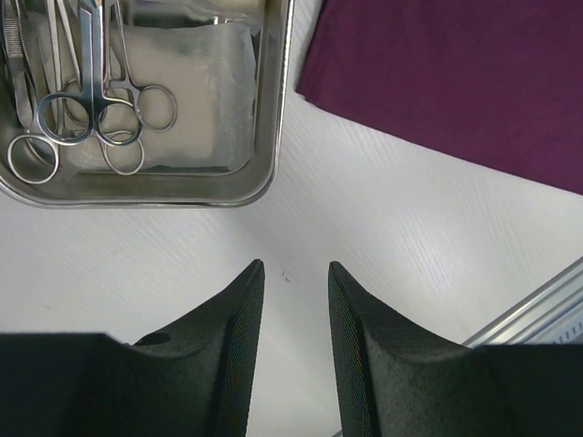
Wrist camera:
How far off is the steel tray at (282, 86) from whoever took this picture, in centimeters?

21.8

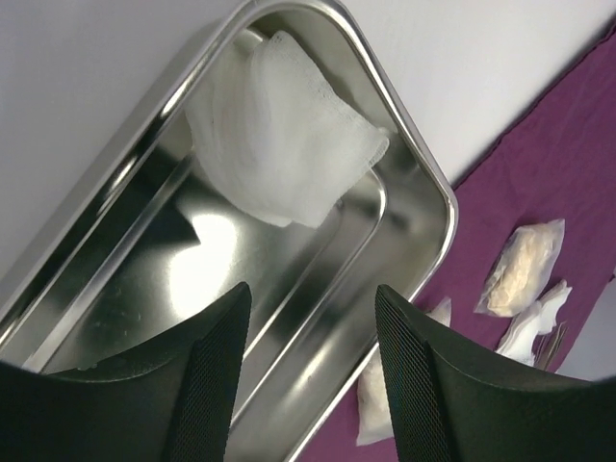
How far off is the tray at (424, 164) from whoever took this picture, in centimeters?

17.4

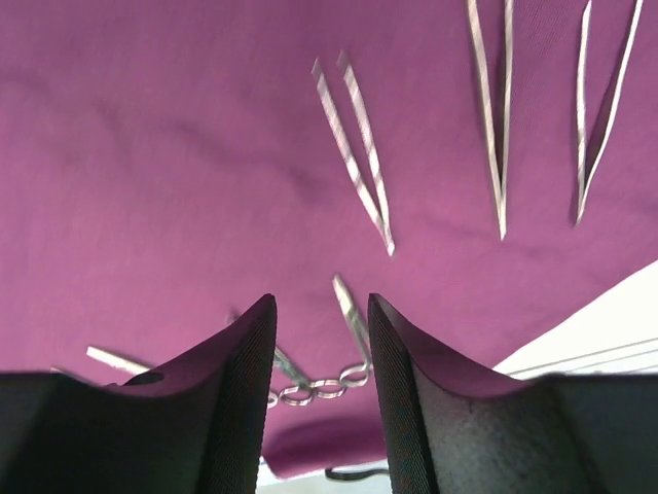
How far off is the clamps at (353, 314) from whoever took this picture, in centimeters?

23.4

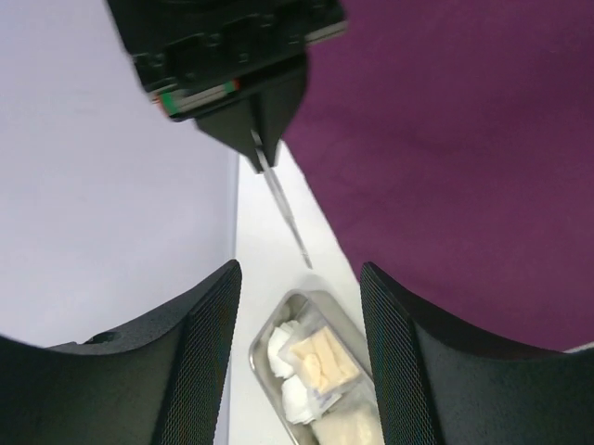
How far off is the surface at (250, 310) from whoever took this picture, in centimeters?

56.6

